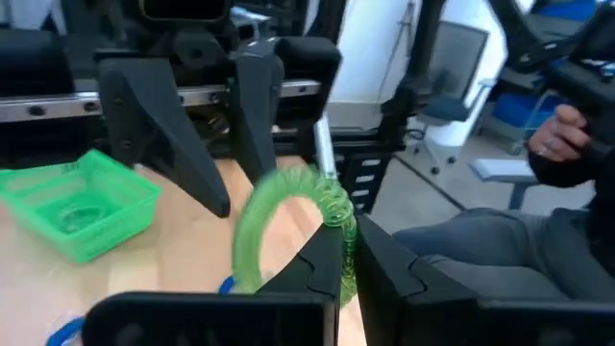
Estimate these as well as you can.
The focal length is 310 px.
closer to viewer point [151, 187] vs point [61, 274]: point [61, 274]
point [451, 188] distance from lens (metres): 2.247
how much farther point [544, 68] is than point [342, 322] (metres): 0.087
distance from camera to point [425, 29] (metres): 0.627
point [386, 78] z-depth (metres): 3.200
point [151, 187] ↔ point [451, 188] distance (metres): 2.230
